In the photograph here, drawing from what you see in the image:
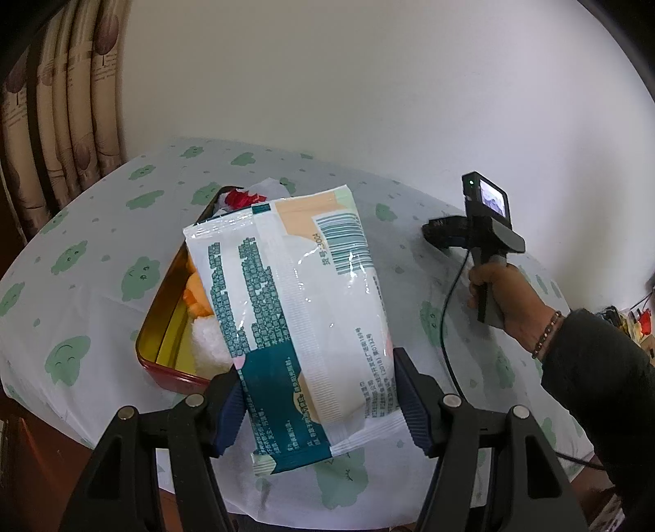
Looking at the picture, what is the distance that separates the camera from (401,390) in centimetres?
9.5

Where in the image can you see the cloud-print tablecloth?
[102, 229]

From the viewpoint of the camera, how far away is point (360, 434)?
0.098m

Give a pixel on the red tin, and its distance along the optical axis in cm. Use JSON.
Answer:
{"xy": [164, 327], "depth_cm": 18.2}

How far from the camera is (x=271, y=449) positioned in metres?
0.089

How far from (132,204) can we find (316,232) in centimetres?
36.3

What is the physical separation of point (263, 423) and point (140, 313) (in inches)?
7.35

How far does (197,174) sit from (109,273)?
0.258 meters

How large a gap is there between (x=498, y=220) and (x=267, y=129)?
0.507 m

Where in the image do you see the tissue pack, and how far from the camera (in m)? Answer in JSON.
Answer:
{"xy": [293, 315], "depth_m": 0.100}

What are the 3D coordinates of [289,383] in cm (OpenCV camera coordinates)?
(-1.3, 4.0, 9.4)

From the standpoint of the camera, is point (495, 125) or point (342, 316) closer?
point (342, 316)

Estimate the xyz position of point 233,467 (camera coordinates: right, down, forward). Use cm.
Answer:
(-6.5, 13.6, 13.9)

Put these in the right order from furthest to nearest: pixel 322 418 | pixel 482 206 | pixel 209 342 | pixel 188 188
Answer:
pixel 188 188 > pixel 482 206 > pixel 209 342 > pixel 322 418

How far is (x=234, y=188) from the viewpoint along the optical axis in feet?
0.919

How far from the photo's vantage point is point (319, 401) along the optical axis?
0.310 ft

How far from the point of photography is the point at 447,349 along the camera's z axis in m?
0.269

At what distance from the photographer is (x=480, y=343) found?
0.943 ft

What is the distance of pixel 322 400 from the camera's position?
95mm

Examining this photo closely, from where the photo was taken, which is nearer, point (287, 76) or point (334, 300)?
point (334, 300)
